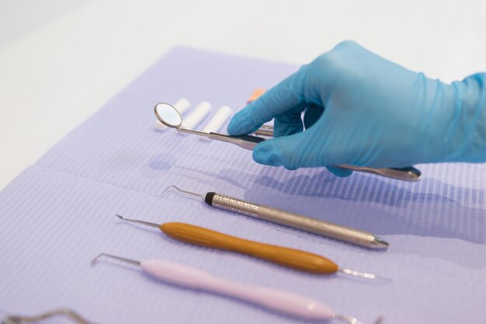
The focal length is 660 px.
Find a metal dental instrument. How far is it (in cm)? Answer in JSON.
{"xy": [251, 249], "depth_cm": 37.0}
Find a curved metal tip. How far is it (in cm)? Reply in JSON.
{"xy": [363, 274], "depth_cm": 36.1}
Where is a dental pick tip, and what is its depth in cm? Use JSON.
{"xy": [138, 221], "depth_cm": 39.1}
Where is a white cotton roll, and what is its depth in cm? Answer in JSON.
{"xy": [179, 108], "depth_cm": 49.1}
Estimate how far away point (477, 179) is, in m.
0.422
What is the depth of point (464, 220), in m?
0.394
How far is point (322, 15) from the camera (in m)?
0.639
